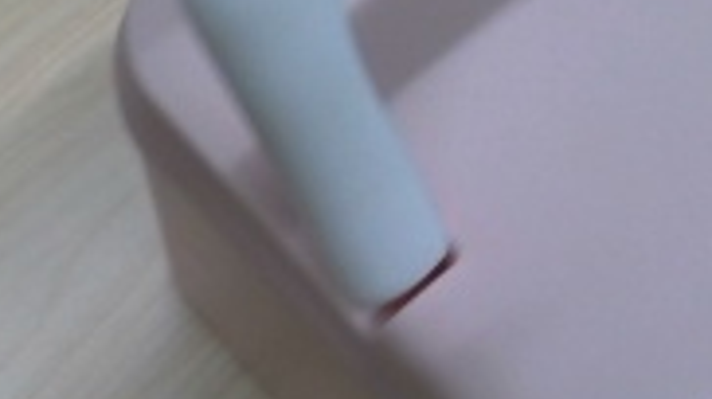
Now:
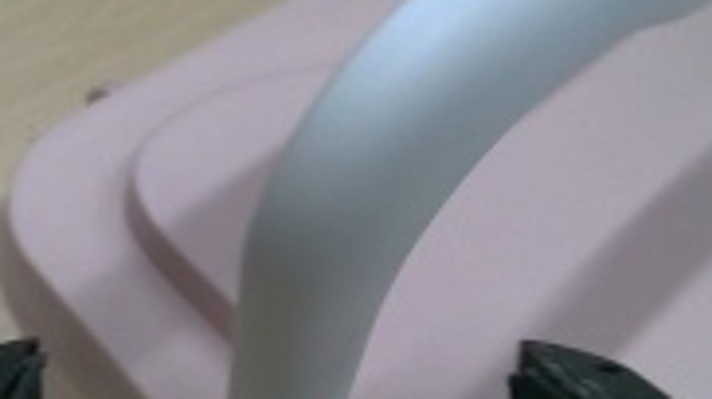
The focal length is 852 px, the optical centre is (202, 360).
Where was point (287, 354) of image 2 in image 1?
moved
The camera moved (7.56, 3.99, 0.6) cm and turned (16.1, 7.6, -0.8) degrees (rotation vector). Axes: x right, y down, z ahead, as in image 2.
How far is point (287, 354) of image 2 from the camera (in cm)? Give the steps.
Match in image 1: it moved, so can't triangulate
Depth ≈ 10.8 cm
